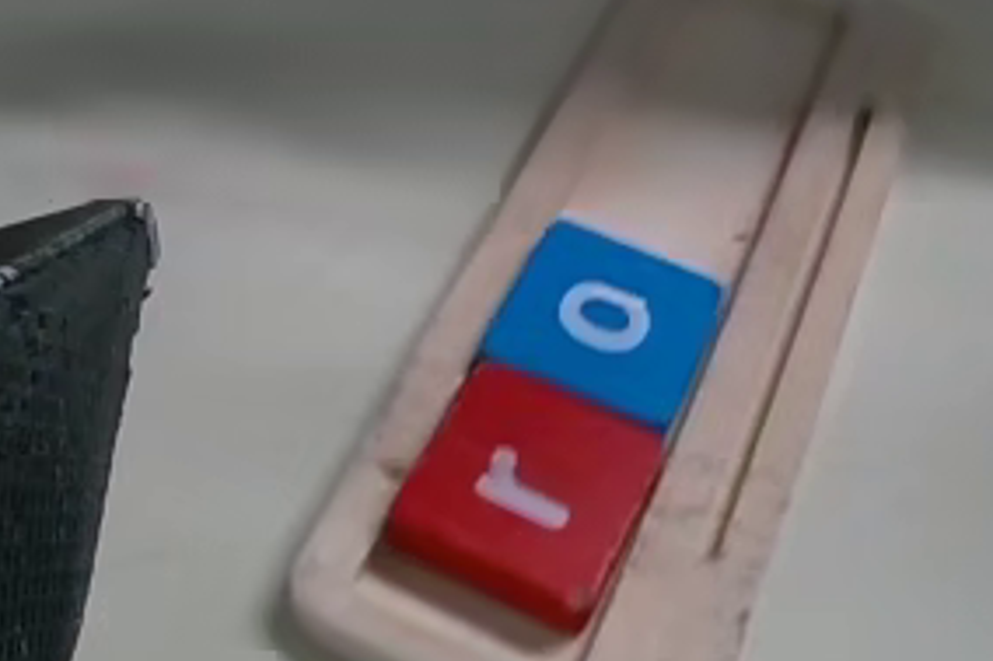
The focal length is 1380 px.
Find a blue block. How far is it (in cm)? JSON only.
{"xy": [606, 320], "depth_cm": 21.3}
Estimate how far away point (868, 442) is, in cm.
21.3
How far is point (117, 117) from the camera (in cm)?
24.5
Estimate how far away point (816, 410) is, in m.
0.212
